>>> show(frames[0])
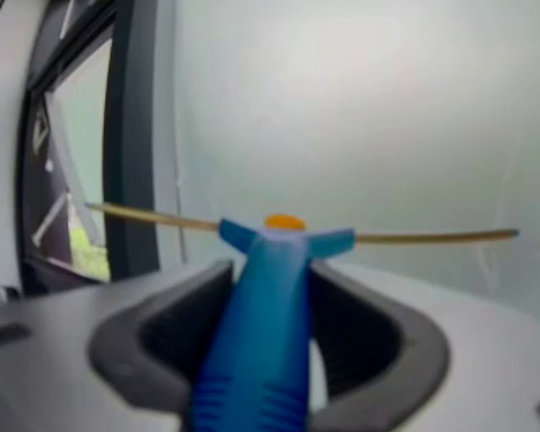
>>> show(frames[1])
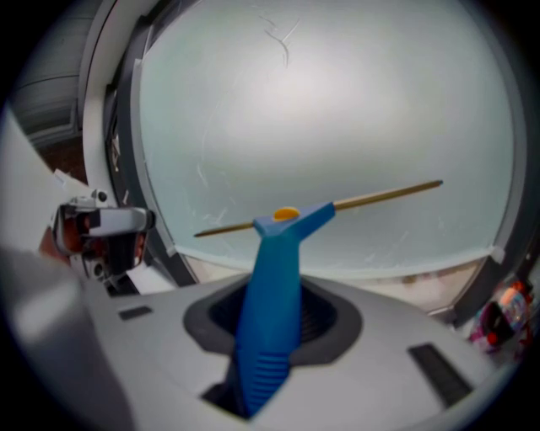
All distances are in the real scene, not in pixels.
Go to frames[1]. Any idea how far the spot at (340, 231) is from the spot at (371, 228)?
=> 3.0 in
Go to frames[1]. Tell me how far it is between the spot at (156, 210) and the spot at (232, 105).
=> 27.3 in
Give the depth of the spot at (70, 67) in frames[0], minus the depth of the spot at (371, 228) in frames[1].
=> 15.1 in
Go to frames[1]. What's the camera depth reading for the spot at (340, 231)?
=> 11.2 in
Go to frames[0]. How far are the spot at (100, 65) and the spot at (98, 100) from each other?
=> 5.3 in
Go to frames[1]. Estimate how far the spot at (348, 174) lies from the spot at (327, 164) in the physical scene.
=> 1.9 in
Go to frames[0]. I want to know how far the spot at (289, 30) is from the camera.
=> 12.8 in
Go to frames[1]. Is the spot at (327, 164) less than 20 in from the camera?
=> Yep
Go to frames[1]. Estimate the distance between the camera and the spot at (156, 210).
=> 22.4 in
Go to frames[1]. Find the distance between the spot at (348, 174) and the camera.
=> 9.1 in
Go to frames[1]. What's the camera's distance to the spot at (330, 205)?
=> 4.9 in
